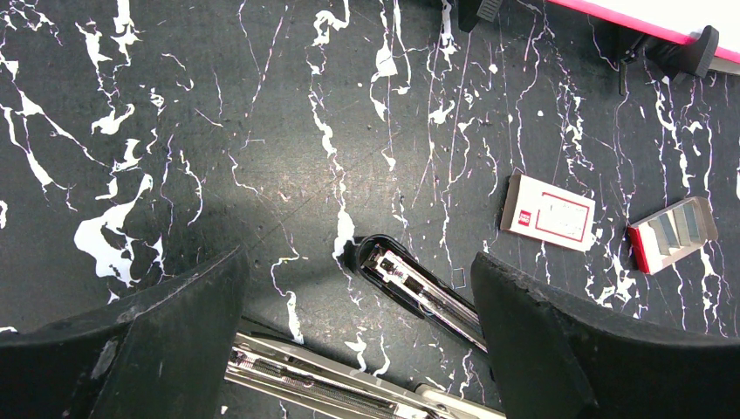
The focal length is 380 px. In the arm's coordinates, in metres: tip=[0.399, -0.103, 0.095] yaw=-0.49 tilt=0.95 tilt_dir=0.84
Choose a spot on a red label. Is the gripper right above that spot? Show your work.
Red label: at (525, 216)
Spot straight below the gripper: (317, 247)
Error right in the picture: about 0.140 m
Error up in the picture: about 0.019 m
Picture right, in the arm's axes = (cos(yaw), sin(yaw)) = (cos(-0.49), sin(-0.49)) = (0.882, -0.471)
Picture up, in the arm's axes = (-sin(yaw), cos(yaw)) = (0.471, 0.882)
Move = error right * picture right + error up * picture up = 0.140 * (0.882, -0.471) + 0.019 * (0.471, 0.882) = (0.132, -0.049) m
Target = tip + move = (0.399, -0.103) + (0.132, -0.049) = (0.531, -0.152) m
Distance to move = sqrt(0.132^2 + (-0.049)^2) = 0.141 m
Lined up (within 0.02 m)? 0.141 >= 0.02, so no
